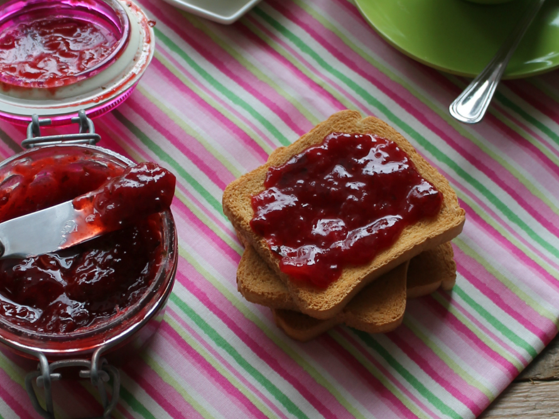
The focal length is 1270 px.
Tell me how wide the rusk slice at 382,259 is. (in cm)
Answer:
8.8 cm.
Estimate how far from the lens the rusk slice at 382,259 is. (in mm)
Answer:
558 mm.
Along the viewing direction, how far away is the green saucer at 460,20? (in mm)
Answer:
633 mm.
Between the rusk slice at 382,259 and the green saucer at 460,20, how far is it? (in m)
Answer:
0.141 m.
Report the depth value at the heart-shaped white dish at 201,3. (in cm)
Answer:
64.7 cm.
